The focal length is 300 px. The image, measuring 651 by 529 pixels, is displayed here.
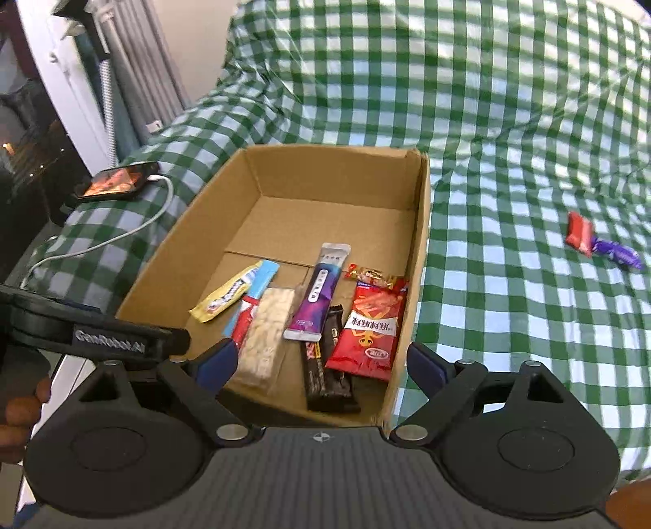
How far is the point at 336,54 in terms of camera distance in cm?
54.6

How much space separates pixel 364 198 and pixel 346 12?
44.6 cm

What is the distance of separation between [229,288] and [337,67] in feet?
1.752

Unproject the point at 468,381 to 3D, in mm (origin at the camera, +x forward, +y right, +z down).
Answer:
(77, 42, 32)

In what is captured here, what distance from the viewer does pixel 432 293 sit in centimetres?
37.6

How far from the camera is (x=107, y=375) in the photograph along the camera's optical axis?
0.238 feet

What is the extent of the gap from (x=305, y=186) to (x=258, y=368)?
294 millimetres

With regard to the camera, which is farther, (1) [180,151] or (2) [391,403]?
(1) [180,151]

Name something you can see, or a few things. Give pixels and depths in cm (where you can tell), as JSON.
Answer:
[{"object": "purple sachet", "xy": [317, 298], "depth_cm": 33.7}, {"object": "small amber pack", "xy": [372, 274], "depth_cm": 35.9}, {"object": "checked cloth", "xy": [508, 122], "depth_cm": 50.0}, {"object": "red bag", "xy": [368, 327], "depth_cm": 31.3}, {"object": "purple wrapper", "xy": [617, 252]}, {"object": "red wrapper", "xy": [580, 234], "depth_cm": 37.3}]

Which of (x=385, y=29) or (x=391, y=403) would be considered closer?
(x=391, y=403)

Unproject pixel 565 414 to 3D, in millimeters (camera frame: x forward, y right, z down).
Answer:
(50, 59, 34)

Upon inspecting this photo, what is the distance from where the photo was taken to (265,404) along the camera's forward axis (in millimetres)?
202

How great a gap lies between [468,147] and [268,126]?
43.0 centimetres

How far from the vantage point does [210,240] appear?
404 mm

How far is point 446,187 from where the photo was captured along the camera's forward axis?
1.636ft

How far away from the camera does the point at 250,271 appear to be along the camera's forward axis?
0.381 m

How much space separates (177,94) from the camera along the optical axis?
0.874 m

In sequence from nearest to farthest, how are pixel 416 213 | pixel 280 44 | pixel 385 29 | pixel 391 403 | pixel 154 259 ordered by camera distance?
1. pixel 391 403
2. pixel 154 259
3. pixel 416 213
4. pixel 385 29
5. pixel 280 44
